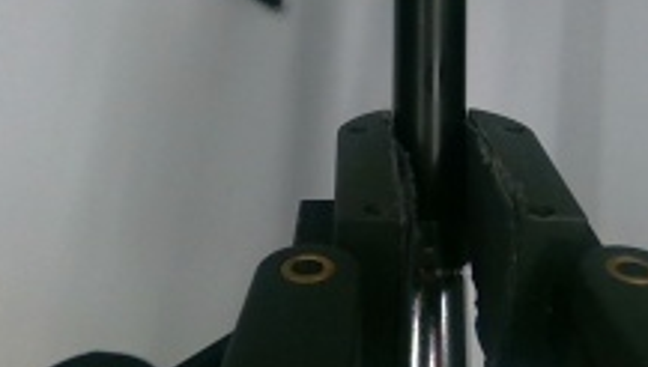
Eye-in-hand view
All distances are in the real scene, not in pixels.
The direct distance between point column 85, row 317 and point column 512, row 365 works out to 16 centimeters.
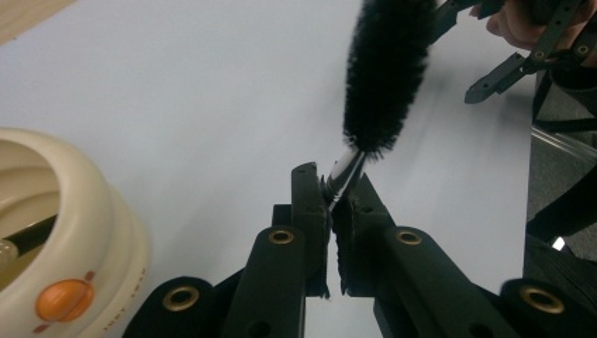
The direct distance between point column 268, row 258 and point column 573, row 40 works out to 26 centimeters.
